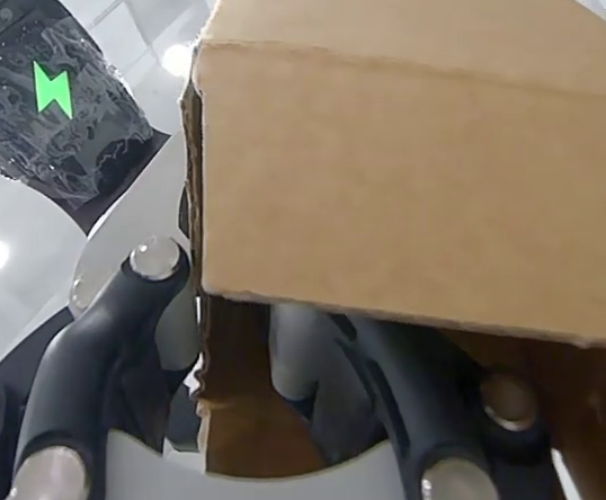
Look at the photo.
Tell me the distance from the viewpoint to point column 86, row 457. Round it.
about 7cm
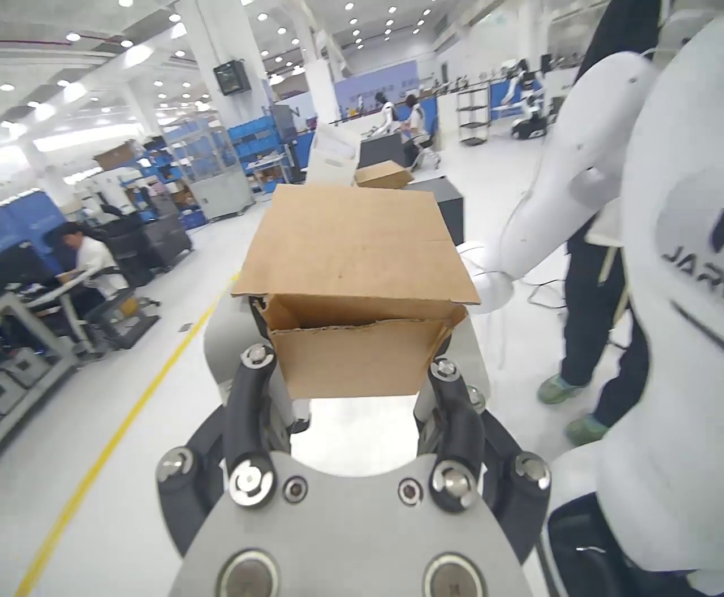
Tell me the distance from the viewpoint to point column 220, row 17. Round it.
about 492cm
